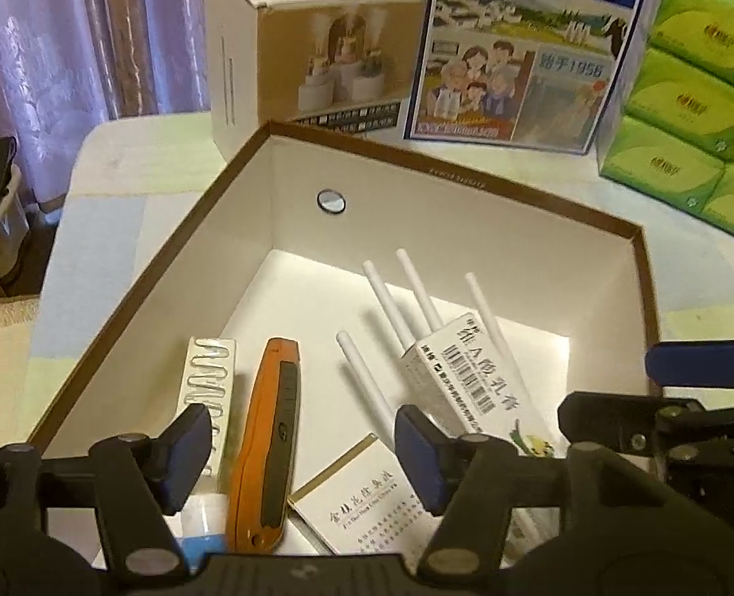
how far is it the surface at [556, 276] to the surface at [23, 212]
Around 150.1 cm.
how far is it the surface at [66, 98] to the surface at [531, 272]
Around 138.0 cm.
how far is it the surface at [367, 236] to the surface at [117, 219]
Around 21.3 cm.
farther from camera: the surface at [23, 212] than the surface at [117, 219]?
Yep.
What's the camera-distance offset of the surface at [66, 98] beyond the surface at [531, 272]?
Around 85.1 cm.
Nearer to camera: the surface at [292, 403], or the surface at [367, 236]?
The surface at [292, 403].
i need the depth for the surface at [556, 276]
Around 32.7 cm.
